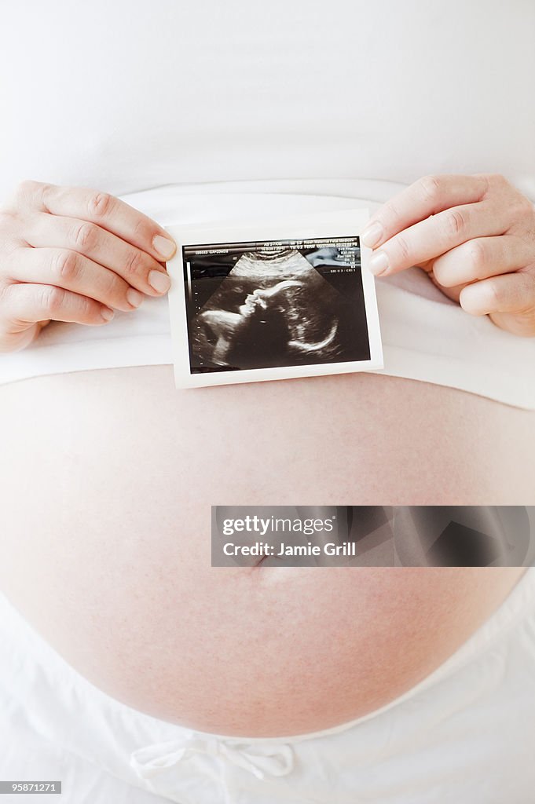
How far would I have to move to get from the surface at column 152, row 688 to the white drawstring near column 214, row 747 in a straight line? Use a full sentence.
The real-world distance between the surface at column 152, row 688 and the white drawstring near column 214, row 747 is approximately 3.1in.
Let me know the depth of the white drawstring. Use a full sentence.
The image puts the white drawstring at a depth of 24.2in.
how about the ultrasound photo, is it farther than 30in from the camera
no
